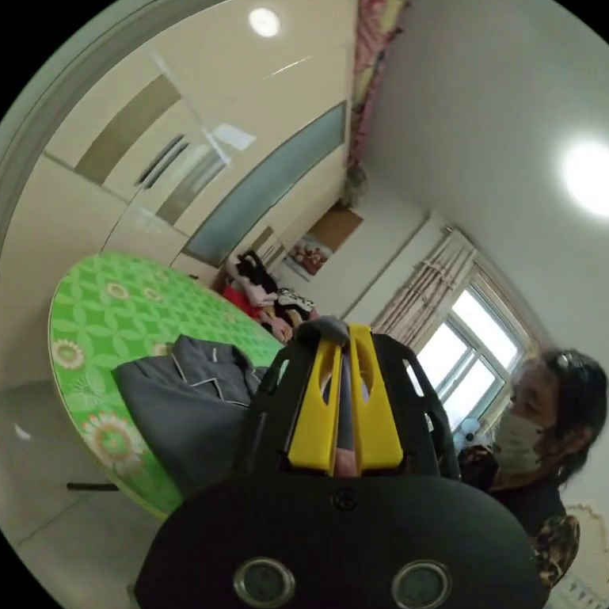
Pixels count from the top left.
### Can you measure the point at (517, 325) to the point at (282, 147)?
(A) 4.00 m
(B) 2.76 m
A

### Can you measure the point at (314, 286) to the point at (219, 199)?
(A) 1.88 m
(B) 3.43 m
A

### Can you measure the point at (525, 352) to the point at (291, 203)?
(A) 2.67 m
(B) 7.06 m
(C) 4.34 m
C

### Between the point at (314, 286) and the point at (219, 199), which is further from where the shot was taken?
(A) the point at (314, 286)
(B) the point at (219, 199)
A

